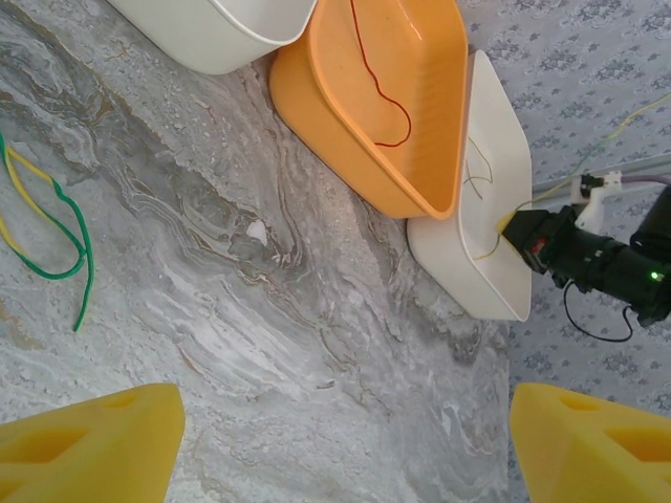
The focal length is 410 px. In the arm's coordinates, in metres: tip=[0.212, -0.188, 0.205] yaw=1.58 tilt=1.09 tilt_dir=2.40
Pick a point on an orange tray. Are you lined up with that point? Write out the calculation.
Orange tray: at (327, 99)
Spot straight below the gripper: (48, 382)
Error right in the image ≈ 0.126 m
Error up in the image ≈ 0.201 m
Image right, in the arm's axes = (cos(yaw), sin(yaw)) = (cos(1.58), sin(1.58)) = (-0.009, 1.000)
Image up, in the arm's axes = (-sin(yaw), cos(yaw)) = (-1.000, -0.009)
Move = error right × image right + error up × image up = 0.126 × (-0.009, 1.000) + 0.201 × (-1.000, -0.009) = (-0.202, 0.124) m
New position = tip + move = (0.212, -0.188) + (-0.202, 0.124) = (0.010, -0.064) m
Distance to move = √((-0.202)² + 0.124²) = 0.237 m
Lined up (within 0.02 m)? 0.237 ≥ 0.02, so no
